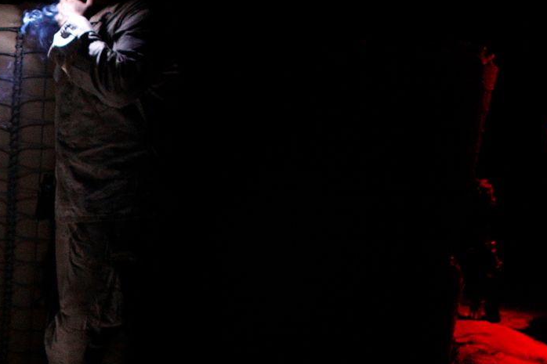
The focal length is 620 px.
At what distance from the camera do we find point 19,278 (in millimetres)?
3552

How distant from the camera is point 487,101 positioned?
4531 millimetres

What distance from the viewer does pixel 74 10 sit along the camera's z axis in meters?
3.26

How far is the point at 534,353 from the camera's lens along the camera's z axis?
5.55 meters

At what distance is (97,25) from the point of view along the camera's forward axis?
3.23 m

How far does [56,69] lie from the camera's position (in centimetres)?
322

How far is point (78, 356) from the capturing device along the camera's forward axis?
10.5 feet

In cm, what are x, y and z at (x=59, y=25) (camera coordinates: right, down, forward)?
(-118, -87, 333)

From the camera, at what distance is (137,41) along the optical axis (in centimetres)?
304

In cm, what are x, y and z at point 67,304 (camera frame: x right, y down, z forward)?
(-111, 66, 317)

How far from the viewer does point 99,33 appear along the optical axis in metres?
3.18
